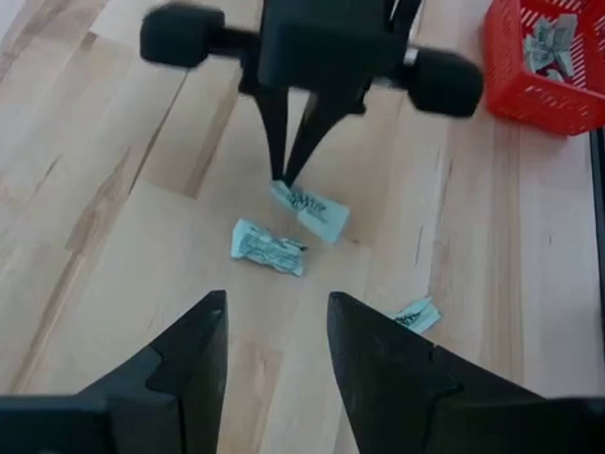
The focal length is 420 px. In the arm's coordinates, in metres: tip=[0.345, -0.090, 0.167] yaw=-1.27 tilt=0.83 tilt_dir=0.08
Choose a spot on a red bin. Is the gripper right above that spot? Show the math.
Red bin: at (572, 108)
Where the gripper would land: (196, 383)
Offset right in the image ≈ 0.295 m
Offset up in the image ≈ 0.218 m
Image right, in the arm's axes = (cos(yaw), sin(yaw)) = (cos(-1.27), sin(-1.27)) = (0.296, -0.955)
Image up, in the arm's axes = (-sin(yaw), cos(yaw)) = (0.955, 0.296)
Move = offset right * image right + offset up * image up = 0.295 * (0.296, -0.955) + 0.218 * (0.955, 0.296) = (0.296, -0.217) m
New position = tip + move = (0.345, -0.090) + (0.296, -0.217) = (0.641, -0.307) m
Distance to move = sqrt(0.296^2 + (-0.217)^2) = 0.367 m
Lined up (within 0.02 m)? 0.367 >= 0.02, so no
